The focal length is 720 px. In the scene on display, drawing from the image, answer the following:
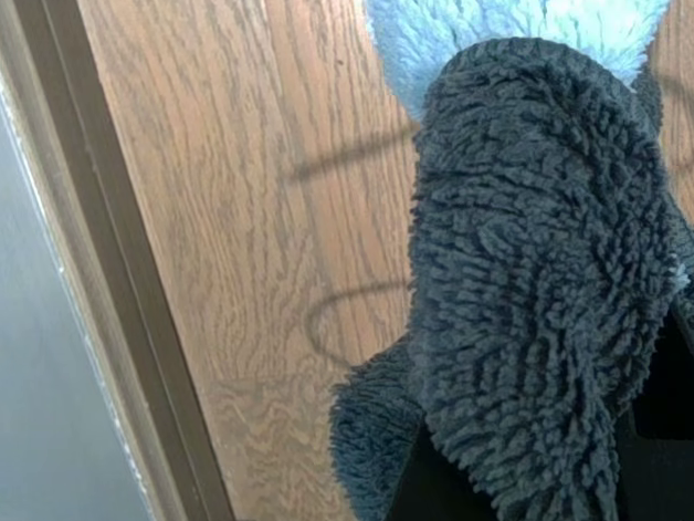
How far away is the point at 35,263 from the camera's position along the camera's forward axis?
46.1 cm

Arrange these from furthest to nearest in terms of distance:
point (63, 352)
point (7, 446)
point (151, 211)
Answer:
point (151, 211) > point (63, 352) > point (7, 446)

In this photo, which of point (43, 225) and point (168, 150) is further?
point (168, 150)

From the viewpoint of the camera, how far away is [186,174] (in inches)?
20.45

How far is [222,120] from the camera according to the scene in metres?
0.50

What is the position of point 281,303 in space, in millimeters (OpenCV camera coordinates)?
(-45, 32, 550)

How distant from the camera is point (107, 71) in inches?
19.61

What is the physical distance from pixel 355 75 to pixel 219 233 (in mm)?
151

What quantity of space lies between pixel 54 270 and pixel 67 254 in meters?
0.01

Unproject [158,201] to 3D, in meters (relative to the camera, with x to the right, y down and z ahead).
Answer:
(-0.126, -0.040, 0.532)

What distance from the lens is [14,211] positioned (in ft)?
1.47

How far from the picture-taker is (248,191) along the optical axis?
51.7 centimetres

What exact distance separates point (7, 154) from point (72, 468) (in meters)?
0.19

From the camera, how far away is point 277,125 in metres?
0.49

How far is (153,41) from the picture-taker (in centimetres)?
48.4

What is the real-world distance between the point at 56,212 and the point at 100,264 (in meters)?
0.04

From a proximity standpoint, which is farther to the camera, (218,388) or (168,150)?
(218,388)

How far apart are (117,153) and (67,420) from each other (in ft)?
0.57

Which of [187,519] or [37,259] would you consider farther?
[187,519]

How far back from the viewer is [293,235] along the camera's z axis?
0.53 m

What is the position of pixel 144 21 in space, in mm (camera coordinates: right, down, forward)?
(-122, -148, 481)

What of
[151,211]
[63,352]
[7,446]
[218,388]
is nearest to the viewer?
[7,446]

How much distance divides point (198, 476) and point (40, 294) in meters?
0.21
